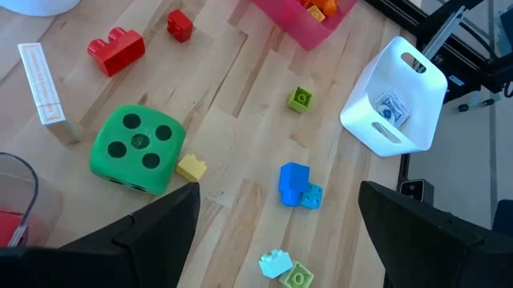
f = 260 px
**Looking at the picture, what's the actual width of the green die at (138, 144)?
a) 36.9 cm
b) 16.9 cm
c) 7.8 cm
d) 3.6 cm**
c) 7.8 cm

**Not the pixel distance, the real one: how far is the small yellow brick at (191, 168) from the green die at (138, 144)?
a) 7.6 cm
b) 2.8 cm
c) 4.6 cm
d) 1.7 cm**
a) 7.6 cm

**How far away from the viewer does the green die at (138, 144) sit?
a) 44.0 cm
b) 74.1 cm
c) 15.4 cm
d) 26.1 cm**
d) 26.1 cm

